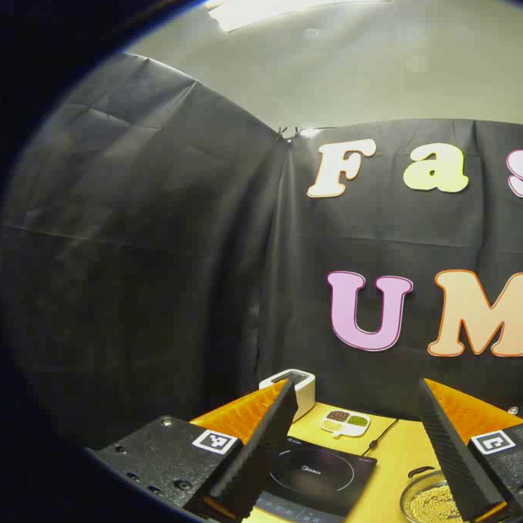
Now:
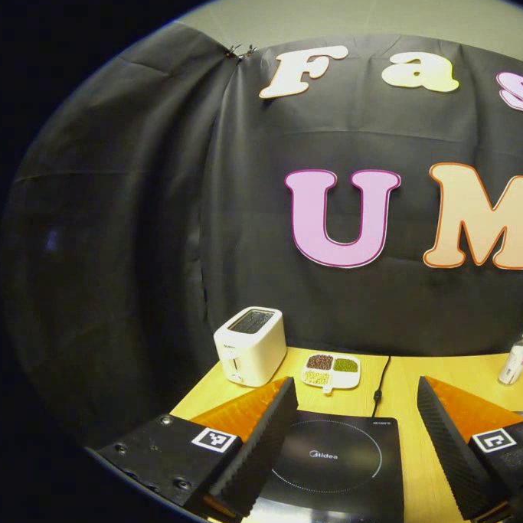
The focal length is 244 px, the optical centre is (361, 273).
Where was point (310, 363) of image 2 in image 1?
[330, 415]
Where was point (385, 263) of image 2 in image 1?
[399, 350]
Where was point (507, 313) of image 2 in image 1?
[507, 390]
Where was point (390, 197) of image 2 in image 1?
[404, 299]
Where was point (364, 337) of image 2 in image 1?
[381, 402]
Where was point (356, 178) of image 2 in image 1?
[379, 282]
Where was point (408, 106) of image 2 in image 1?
[424, 210]
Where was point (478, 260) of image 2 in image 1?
[477, 350]
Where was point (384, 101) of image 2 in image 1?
[404, 206]
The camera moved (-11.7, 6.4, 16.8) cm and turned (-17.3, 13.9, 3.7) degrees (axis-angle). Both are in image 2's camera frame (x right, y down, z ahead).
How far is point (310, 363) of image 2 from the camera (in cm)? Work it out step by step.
In image 1: (330, 415)
Lens distortion: too large to triangulate
Estimated depth ≈ 61.0 cm
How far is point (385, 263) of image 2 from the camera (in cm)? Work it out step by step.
In image 1: (399, 350)
Lens distortion: too large to triangulate
Estimated depth ≈ 60.7 cm
